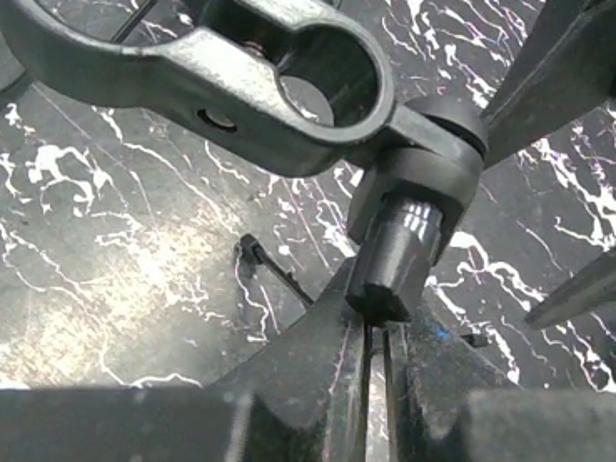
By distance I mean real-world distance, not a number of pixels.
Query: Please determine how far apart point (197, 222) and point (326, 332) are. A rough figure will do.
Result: 32 centimetres.
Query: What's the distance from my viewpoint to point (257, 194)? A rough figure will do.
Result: 43 centimetres.
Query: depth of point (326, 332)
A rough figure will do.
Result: 10 centimetres.
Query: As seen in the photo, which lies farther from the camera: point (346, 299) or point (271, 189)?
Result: Point (271, 189).
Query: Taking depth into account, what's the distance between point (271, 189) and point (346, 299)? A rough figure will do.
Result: 33 centimetres.
